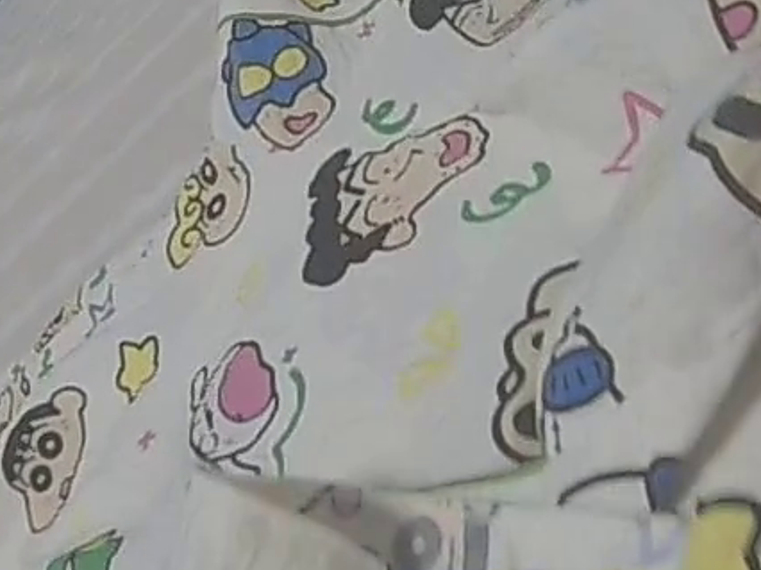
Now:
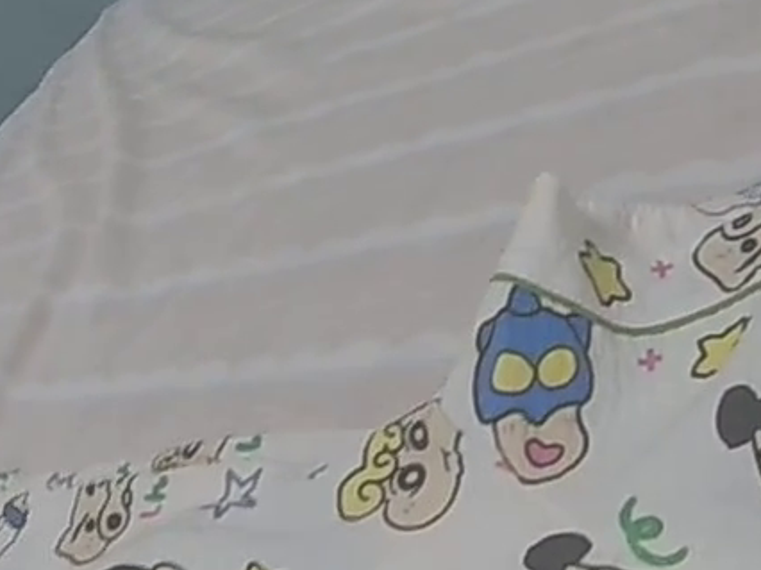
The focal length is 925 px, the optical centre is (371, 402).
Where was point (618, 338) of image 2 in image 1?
[337, 28]
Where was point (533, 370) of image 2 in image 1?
[270, 71]
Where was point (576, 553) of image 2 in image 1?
[341, 162]
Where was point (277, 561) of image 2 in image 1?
[141, 332]
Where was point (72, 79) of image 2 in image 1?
out of view
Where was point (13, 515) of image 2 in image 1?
out of view
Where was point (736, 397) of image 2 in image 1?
out of view
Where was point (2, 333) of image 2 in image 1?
out of view
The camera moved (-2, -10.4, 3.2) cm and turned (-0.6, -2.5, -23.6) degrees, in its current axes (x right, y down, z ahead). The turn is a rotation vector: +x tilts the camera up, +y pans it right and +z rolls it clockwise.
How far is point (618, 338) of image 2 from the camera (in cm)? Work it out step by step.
In image 1: (337, 28)
Lens distortion: too large to triangulate
Estimated depth ~ 27.1 cm
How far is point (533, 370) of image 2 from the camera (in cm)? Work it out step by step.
In image 1: (270, 71)
Lens distortion: too large to triangulate
Estimated depth ~ 26.2 cm
